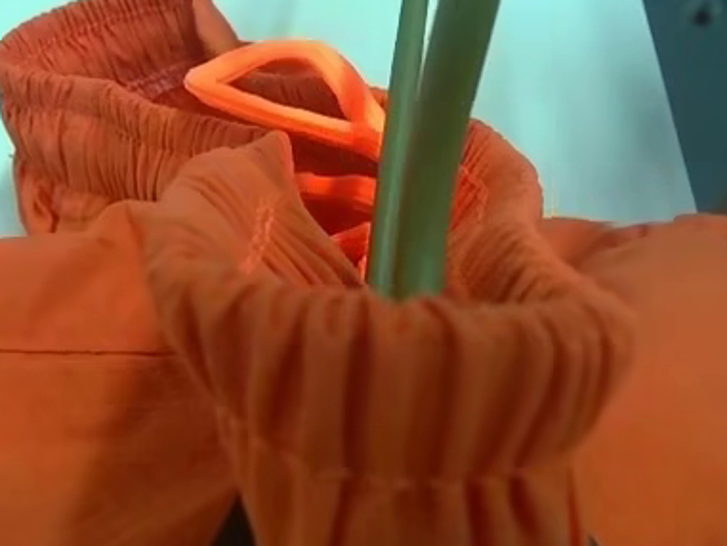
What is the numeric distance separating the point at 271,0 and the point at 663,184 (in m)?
0.184

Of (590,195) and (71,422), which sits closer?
(71,422)

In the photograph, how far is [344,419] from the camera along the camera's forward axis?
0.069m

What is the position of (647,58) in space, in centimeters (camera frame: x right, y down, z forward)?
(12.9, -9.8, 35.9)

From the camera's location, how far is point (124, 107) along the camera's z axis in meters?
0.166

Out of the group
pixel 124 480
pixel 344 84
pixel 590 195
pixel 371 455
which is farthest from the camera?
pixel 590 195

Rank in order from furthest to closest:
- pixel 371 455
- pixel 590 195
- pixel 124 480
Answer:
pixel 590 195 > pixel 124 480 > pixel 371 455

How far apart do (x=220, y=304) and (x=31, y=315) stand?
0.070 meters

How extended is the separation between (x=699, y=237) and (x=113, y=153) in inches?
5.65

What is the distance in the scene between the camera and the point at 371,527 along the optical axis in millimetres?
68

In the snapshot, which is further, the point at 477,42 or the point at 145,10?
the point at 145,10

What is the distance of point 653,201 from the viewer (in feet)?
0.921

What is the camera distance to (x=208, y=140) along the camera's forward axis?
0.524 feet

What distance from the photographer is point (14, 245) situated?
0.477 feet

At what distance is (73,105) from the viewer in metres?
0.168

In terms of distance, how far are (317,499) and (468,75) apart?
42 mm

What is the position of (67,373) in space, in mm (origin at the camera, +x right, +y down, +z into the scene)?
(-49, 17, 120)

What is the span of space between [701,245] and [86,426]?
0.491 feet

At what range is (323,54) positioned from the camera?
0.185 m

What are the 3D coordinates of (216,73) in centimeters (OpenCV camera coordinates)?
(-3.4, -4.7, 17.6)

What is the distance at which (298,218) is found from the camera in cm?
9.9
